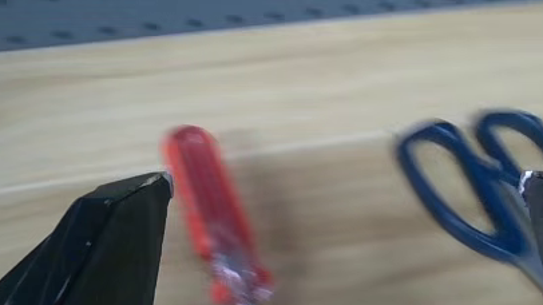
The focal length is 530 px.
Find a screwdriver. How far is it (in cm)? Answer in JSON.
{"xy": [213, 216], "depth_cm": 20.7}
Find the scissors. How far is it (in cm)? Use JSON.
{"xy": [480, 185], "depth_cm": 24.3}
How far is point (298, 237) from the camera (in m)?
0.223
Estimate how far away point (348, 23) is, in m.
0.324
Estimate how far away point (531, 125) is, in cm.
26.8
